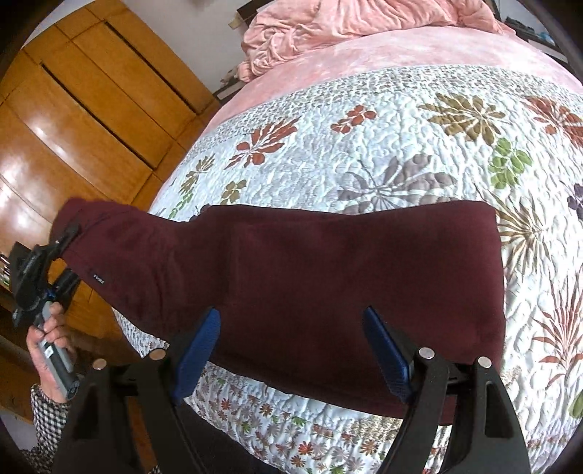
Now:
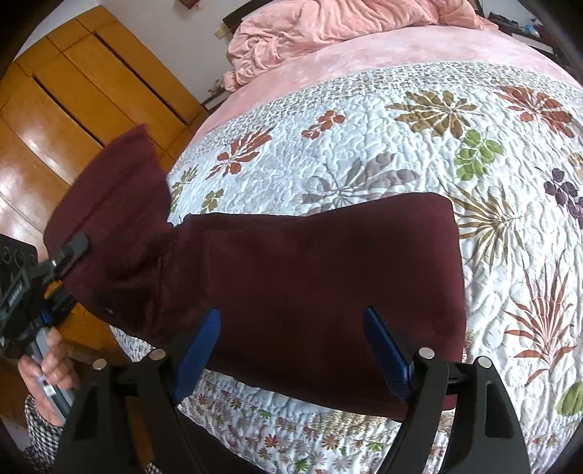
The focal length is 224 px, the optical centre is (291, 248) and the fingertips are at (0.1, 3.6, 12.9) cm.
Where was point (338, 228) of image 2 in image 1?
[385, 230]
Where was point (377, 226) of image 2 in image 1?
[429, 232]
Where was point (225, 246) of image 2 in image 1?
[252, 240]
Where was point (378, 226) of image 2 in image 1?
[430, 232]
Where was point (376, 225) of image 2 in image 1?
[428, 231]
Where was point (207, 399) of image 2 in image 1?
[232, 404]
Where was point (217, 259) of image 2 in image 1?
[244, 254]
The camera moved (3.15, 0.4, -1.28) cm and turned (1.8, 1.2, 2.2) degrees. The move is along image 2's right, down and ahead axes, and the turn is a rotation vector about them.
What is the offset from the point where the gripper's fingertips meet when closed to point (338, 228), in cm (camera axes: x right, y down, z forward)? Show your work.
Same point in image 1: (385, 230)
Lens distortion: too large to triangulate
Estimated depth ≈ 16.8 cm
Right of the camera = (x − centre x) × depth / focal length = (338 − 291) × 16.8 / 224 = 3.5 cm
Down from the camera = (y − centre y) × depth / focal length = (228 − 248) × 16.8 / 224 = -1.5 cm
From the fingertips = (right, down, depth) − fingertips = (3.5, -1.5, 16.8) − (0.1, 3.6, 12.9) = (3.4, -5.1, 3.9) cm
Would closing now pinch that exact spot? no
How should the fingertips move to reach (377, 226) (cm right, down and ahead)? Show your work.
Same point in image 1: (429, 232)
Lens distortion: too large to triangulate
Estimated depth ≈ 15.0 cm
Right of the camera ≈ 6.1 cm
Down from the camera ≈ -1.6 cm
From the fingertips = (right, down, depth) − fingertips = (6.1, -1.6, 15.0) − (0.1, 3.6, 12.9) = (6.0, -5.2, 2.1) cm
Would closing now pinch that exact spot? no
